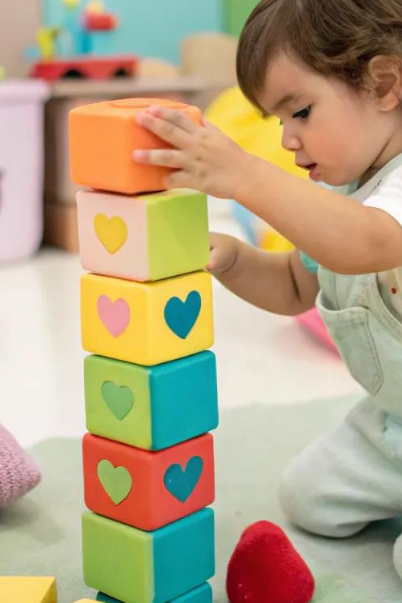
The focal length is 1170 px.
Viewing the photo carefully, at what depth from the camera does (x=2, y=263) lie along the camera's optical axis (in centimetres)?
237

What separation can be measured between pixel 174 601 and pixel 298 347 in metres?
0.86

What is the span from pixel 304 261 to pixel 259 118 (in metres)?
1.22

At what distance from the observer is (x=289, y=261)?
112cm

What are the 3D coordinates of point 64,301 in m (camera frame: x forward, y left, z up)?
(2.02, 0.23, 0.00)

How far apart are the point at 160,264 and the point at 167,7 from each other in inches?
83.3

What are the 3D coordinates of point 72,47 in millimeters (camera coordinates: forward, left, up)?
(2508, 277, 547)

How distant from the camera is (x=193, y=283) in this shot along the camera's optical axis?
2.80 ft

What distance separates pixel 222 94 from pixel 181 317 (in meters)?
1.81

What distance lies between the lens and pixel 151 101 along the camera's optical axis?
82 centimetres

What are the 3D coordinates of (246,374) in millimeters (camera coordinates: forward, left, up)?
(1594, -61, -99)

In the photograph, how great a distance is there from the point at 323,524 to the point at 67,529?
9.4 inches

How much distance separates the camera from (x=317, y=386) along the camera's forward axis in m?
1.54

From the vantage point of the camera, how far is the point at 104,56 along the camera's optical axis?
2457 mm

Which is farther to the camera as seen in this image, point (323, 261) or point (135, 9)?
point (135, 9)

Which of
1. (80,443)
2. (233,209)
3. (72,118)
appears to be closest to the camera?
(72,118)

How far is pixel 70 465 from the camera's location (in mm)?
1285

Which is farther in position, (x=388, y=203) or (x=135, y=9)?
(x=135, y=9)

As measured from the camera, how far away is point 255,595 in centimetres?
94

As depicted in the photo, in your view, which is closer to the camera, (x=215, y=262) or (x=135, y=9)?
(x=215, y=262)

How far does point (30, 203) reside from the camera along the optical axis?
2.38m

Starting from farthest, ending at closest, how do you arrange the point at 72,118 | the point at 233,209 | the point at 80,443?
the point at 233,209, the point at 80,443, the point at 72,118

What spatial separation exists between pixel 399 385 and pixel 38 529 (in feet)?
1.21
